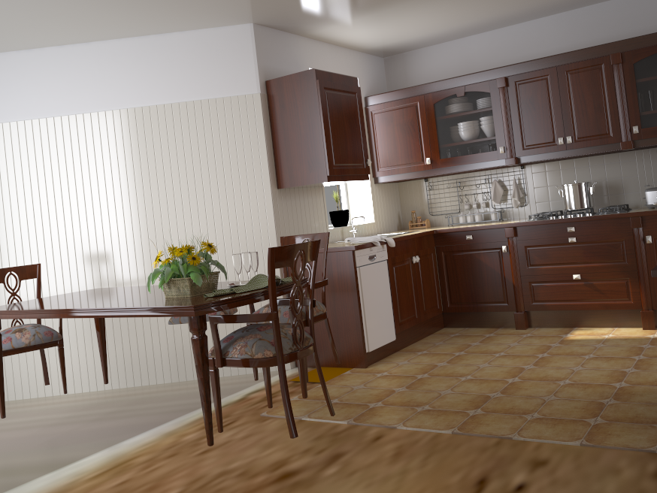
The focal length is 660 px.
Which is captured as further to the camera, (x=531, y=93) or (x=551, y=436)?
(x=531, y=93)

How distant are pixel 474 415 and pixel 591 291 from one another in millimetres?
1997

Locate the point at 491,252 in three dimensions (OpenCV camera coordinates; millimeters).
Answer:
(1275, 43, 5169)

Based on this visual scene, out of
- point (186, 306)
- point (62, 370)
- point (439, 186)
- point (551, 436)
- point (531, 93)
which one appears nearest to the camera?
point (186, 306)

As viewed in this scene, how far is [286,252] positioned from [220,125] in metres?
2.28

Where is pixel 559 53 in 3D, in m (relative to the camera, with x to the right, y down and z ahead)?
(1.88, -1.56, 5.25)

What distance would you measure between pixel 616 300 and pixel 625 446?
2.25 m

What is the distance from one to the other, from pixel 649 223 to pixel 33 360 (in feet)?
14.4

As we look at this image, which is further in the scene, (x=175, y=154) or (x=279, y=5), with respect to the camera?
(x=175, y=154)

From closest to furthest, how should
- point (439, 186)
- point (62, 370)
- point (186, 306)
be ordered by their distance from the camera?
point (186, 306)
point (62, 370)
point (439, 186)

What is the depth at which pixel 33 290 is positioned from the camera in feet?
15.6

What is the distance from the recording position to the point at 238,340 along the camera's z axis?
276 cm

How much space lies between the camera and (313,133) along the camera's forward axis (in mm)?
4499

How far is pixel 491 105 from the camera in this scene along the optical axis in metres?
5.16

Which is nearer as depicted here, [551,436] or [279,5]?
[551,436]

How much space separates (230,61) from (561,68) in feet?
8.00

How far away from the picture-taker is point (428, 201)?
6023 mm

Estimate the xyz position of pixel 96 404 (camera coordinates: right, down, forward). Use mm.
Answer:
(-1487, 1010, 4401)

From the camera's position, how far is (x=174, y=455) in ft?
10.6

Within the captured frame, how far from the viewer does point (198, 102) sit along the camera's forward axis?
15.3ft

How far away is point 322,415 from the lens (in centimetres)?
355

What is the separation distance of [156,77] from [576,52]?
3057 millimetres
